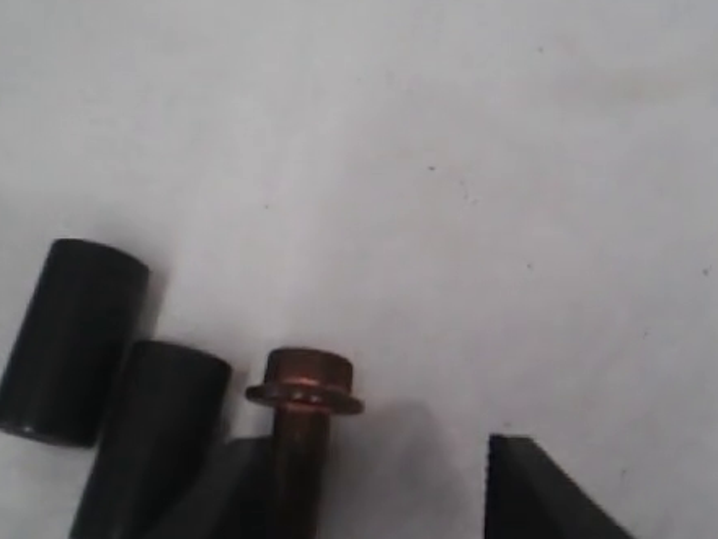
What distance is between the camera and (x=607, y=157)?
0.571 feet

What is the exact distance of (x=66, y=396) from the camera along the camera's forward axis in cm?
13.3

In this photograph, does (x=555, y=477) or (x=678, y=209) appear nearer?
(x=555, y=477)

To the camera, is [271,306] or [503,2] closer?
[271,306]

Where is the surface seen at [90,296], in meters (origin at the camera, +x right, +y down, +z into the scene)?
(-0.046, 0.005, 0.139)

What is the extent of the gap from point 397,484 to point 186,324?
0.167 feet

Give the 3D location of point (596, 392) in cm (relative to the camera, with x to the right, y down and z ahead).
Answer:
(4.6, 2.4, 15.6)

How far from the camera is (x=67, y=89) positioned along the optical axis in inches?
6.84

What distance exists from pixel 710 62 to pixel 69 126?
5.57 inches

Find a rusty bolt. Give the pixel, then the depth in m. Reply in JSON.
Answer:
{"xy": [292, 472], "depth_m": 0.133}

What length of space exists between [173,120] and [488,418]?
90 millimetres

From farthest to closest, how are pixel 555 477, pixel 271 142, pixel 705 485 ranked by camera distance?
pixel 271 142
pixel 705 485
pixel 555 477

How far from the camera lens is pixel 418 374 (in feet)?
0.512

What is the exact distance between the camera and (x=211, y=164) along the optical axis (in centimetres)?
16.9

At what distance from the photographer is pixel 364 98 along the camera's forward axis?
0.579 feet

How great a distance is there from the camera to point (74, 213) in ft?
0.538

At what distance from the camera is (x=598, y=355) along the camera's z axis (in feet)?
0.522

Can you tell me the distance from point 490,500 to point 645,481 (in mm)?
53
